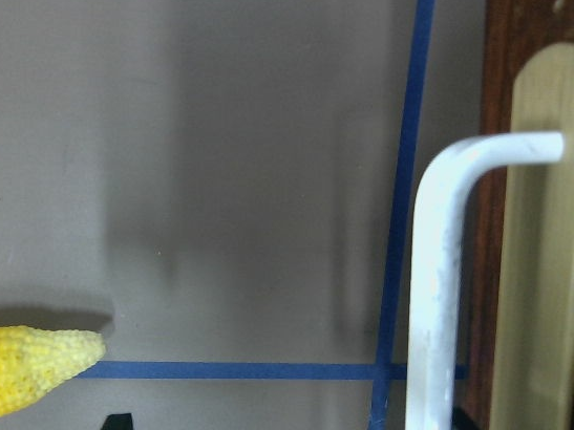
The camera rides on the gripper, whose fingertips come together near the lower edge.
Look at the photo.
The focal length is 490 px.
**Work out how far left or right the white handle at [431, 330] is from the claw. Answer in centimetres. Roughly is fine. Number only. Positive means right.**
5

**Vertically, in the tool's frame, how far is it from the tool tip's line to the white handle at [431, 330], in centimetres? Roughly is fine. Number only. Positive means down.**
-3

